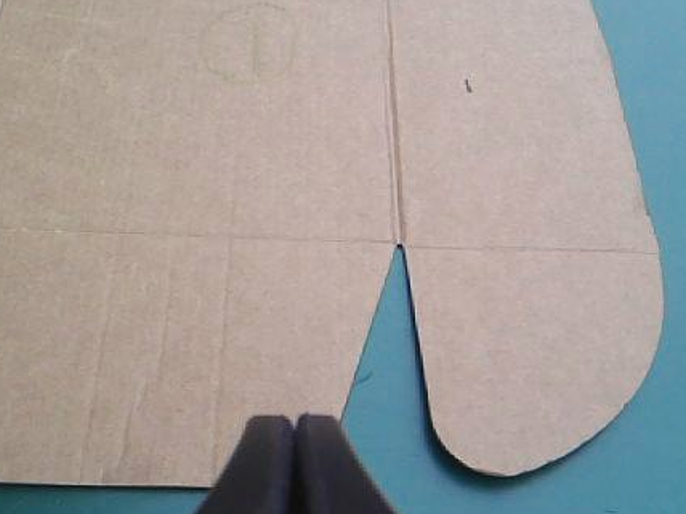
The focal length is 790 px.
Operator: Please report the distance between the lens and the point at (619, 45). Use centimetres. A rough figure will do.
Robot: 39 centimetres from the camera.
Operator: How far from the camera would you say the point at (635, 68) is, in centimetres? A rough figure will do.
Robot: Looks like 38 centimetres.
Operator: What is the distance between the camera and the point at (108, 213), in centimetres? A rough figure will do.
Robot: The camera is 31 centimetres from the point at (108, 213).
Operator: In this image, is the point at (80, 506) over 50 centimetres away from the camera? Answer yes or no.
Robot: no
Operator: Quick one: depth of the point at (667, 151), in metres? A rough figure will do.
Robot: Somewhere near 0.35 metres.
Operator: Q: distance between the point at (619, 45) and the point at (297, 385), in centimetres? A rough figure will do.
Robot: Roughly 23 centimetres in a straight line.
